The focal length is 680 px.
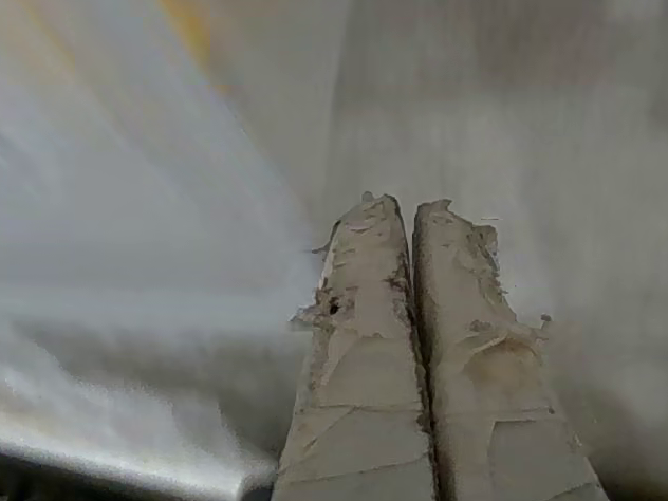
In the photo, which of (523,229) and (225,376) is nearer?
(523,229)

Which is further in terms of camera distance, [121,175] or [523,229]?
[121,175]

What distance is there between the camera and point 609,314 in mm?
265

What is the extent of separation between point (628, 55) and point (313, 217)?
13.7cm

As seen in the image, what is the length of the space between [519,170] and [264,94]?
0.09 meters

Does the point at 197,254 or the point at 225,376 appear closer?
the point at 197,254

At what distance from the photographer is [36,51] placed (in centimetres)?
23.9

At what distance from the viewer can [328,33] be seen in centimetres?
19.2

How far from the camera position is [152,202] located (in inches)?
11.84

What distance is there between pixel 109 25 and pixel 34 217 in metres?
0.16

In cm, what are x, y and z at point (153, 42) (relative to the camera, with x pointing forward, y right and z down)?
(21.8, -5.7, -6.6)

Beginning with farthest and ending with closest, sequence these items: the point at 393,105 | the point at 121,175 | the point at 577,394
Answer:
the point at 577,394, the point at 121,175, the point at 393,105

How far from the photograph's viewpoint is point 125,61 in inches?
9.04

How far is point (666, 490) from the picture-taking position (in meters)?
0.41

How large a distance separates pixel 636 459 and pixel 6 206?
36.9cm

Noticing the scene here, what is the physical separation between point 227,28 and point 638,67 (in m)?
0.12

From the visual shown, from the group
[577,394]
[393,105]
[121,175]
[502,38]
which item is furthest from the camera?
[577,394]

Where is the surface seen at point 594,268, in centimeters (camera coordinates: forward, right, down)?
(24.5, 9.4, 0.7)

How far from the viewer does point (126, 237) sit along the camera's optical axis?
1.109 ft

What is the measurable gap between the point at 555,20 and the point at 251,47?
89 millimetres

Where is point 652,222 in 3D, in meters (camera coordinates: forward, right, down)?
(0.214, 0.102, -0.009)

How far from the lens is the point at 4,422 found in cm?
91.7

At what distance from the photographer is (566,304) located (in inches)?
10.58
